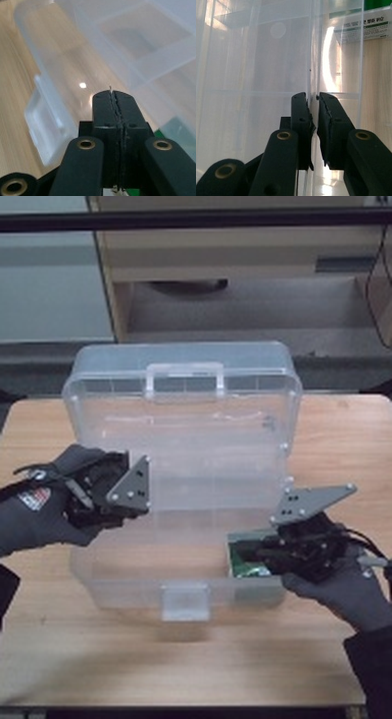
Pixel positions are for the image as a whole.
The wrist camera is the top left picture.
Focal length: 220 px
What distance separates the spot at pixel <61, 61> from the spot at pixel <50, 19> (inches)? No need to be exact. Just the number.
5
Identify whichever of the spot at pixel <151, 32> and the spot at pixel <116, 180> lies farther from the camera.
spot at pixel <151, 32>
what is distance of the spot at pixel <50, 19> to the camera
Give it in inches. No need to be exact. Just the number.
17
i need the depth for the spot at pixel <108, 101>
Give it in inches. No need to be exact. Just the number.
4
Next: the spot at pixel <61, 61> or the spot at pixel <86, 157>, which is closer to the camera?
spot at pixel <86, 157>
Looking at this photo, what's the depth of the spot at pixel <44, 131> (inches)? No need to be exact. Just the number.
8
